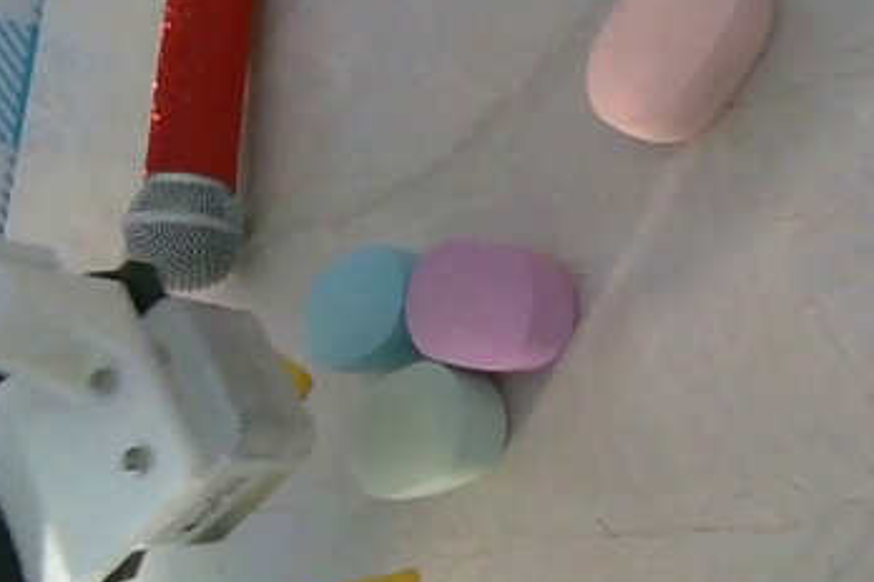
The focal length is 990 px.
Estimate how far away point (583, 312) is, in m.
0.311
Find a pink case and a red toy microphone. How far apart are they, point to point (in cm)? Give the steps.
Pink case: at (684, 36), depth: about 27.0 cm
Red toy microphone: at (182, 224), depth: about 41.1 cm
Difference in the image plane: about 19.9 cm
Depth difference = 41.1 - 27.0 = 14.1 cm
Straight-line distance = sqrt(difference in the image plane^2 + depth difference^2) = sqrt(19.9^2 + 14.1^2) = 24.4 cm
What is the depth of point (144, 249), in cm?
41.1
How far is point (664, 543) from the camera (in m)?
0.280
